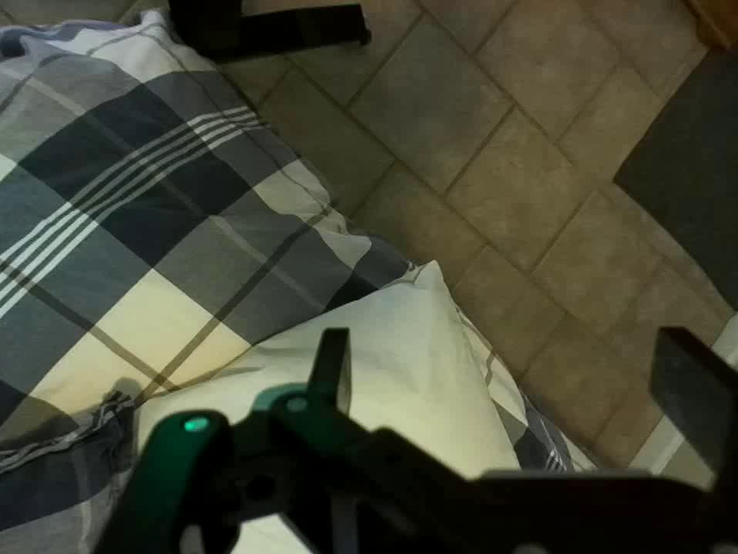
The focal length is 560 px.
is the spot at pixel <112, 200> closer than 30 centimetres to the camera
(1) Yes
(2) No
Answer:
2
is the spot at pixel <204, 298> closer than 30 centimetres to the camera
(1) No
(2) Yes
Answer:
1
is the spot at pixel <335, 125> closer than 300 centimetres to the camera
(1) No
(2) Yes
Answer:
2
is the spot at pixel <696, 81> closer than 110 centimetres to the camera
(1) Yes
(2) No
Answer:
2
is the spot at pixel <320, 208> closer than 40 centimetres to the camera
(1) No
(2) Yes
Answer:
1
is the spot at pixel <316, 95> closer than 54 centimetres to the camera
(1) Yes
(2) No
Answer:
2
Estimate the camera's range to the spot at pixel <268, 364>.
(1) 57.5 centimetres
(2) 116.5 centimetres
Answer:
1
